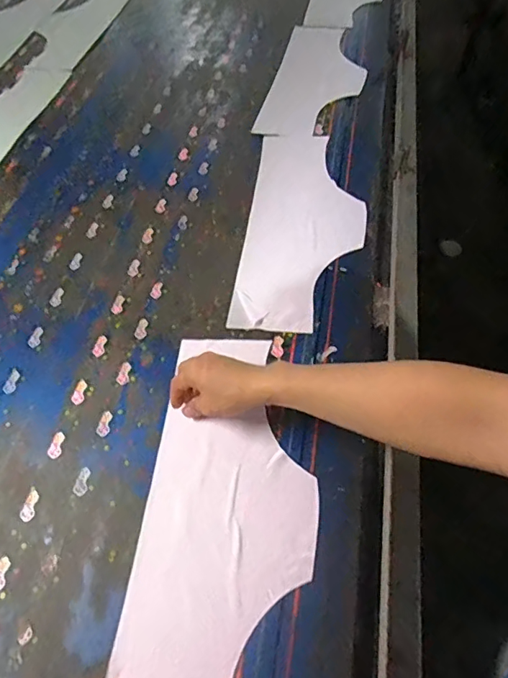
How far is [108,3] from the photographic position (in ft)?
4.525

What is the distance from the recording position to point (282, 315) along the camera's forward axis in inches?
27.23

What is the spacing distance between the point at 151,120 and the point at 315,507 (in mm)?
837

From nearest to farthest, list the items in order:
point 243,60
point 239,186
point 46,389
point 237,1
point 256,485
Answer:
point 256,485, point 46,389, point 239,186, point 243,60, point 237,1

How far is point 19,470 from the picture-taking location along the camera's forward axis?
22.82 inches

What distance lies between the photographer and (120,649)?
1.512 feet

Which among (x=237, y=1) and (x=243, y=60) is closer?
(x=243, y=60)

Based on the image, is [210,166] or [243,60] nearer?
[210,166]

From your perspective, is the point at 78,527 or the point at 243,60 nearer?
the point at 78,527

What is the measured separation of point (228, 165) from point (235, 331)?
1.249 feet

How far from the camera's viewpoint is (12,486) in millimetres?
568

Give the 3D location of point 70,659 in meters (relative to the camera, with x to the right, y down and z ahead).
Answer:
(-0.179, 0.313, 0.467)

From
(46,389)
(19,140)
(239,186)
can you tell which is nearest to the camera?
(46,389)

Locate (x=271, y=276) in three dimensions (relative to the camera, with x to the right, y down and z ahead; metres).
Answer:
(0.027, -0.096, 0.740)

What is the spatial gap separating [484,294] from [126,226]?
139.0cm

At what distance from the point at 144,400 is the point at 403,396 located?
1.127ft

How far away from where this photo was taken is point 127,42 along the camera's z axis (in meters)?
1.225

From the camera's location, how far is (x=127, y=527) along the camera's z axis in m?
0.540

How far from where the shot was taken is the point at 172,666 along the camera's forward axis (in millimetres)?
454

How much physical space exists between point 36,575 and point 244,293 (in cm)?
44.0

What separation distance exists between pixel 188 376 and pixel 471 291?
1.496 meters

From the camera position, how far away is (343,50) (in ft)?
3.667

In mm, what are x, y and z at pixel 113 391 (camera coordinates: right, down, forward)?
(-188, 71, 639)
